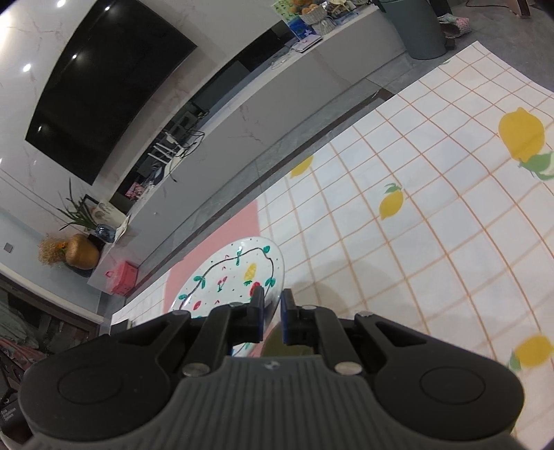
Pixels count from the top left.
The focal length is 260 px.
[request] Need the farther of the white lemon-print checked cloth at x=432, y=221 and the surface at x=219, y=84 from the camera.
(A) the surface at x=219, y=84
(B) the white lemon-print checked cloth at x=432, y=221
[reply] A
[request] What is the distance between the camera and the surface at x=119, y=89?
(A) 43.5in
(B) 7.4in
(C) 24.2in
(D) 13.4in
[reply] A
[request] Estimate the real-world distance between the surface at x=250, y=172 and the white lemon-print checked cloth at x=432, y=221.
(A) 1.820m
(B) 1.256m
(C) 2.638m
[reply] B
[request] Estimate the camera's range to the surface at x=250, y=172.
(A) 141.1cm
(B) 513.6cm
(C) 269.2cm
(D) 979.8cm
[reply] A
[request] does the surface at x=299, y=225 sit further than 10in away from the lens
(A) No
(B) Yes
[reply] B
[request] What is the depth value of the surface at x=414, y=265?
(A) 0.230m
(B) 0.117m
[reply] A
